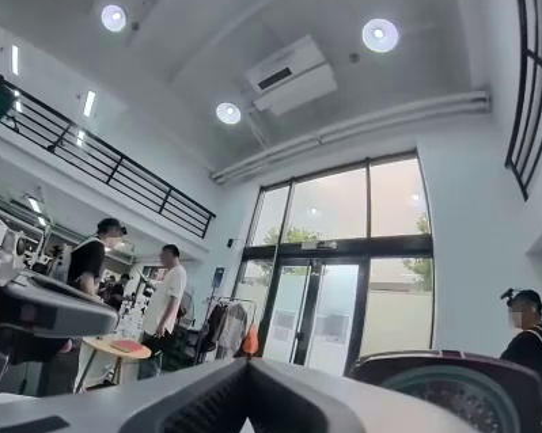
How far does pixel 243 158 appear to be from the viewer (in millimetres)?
5555

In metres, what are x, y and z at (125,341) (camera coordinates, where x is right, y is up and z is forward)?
(-1.205, -0.986, 1.231)

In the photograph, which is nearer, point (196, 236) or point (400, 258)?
point (400, 258)

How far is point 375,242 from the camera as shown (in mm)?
2932

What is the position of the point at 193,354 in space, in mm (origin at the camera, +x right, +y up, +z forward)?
(-1486, -2629, 3168)

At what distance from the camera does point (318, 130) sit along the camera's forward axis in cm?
395.0

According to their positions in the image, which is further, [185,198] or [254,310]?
[185,198]

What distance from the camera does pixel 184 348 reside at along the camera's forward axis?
3.292 metres

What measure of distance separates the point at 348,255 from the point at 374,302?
815 millimetres

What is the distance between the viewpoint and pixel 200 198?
205.02 inches

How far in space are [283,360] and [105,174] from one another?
476.3 centimetres

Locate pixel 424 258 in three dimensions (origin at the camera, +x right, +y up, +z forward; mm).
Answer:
(2107, -483, 2433)

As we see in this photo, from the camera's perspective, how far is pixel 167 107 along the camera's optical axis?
14.772 feet

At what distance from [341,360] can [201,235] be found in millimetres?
4176

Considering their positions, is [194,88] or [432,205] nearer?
[432,205]

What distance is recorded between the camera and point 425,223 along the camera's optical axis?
2632 mm

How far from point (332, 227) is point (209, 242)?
3000 millimetres

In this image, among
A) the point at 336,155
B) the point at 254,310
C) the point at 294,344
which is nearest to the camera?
the point at 294,344

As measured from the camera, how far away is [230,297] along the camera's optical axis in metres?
3.810

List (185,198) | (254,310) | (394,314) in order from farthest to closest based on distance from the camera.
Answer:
(185,198) → (254,310) → (394,314)

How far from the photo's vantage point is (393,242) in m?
2.772

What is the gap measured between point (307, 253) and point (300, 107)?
10.186ft

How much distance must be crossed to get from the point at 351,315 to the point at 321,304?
503 mm
